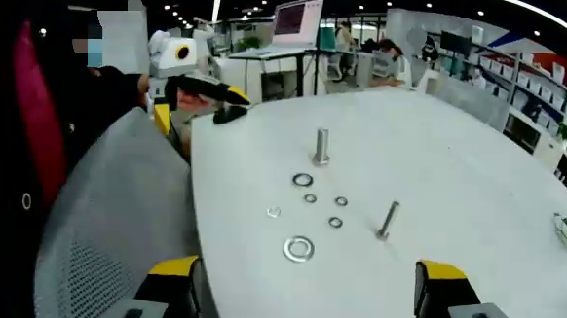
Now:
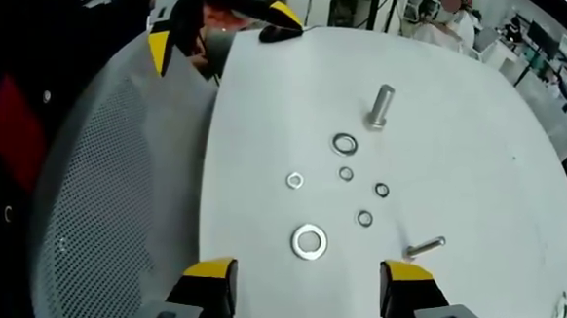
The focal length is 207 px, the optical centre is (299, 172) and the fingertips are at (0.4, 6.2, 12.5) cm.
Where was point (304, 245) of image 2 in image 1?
[296, 252]
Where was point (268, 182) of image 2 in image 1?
[252, 217]
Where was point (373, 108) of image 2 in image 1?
[317, 149]
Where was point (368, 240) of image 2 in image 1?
[344, 236]
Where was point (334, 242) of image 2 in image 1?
[318, 244]
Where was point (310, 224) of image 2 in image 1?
[294, 237]
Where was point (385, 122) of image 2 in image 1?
[329, 157]
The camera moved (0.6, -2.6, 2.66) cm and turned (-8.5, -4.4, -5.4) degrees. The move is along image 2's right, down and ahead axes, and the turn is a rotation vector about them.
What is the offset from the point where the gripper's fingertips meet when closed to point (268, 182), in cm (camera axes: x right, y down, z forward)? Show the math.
Same point in image 1: (252, 217)
Lens distortion: small
Without the rotation = (252, 217) rotated by (8.5, 4.4, 5.4) degrees = (267, 182)
Parallax in x = 267 − 268 = -1 px, too small to triangulate
Estimated depth ≈ 22.8 cm
Right of the camera = (x − centre x) × depth ÷ focal length = (268 − 299) × 22.8 ÷ 207 = -3.4 cm
Down from the camera = (y − centre y) × depth ÷ focal length = (182 − 172) × 22.8 ÷ 207 = 1.1 cm
From the fingertips = (right, down, depth) − fingertips = (-3.4, 1.1, 22.8) − (0.4, 6.2, 12.5) = (-3.8, -5.1, 10.3) cm
If I closed now, would that point be between the fingertips? no
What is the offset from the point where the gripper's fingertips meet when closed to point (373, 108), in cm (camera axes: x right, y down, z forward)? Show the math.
Same point in image 1: (317, 149)
Lens distortion: too large to triangulate
Estimated depth ≈ 25.2 cm
Right of the camera ≈ 9.8 cm
Down from the camera ≈ -8.5 cm
From the fingertips = (right, down, depth) − fingertips = (9.8, -8.5, 25.2) − (0.4, 6.2, 12.5) = (9.4, -14.7, 12.7) cm
If I closed now, would that point be between the fingertips? no
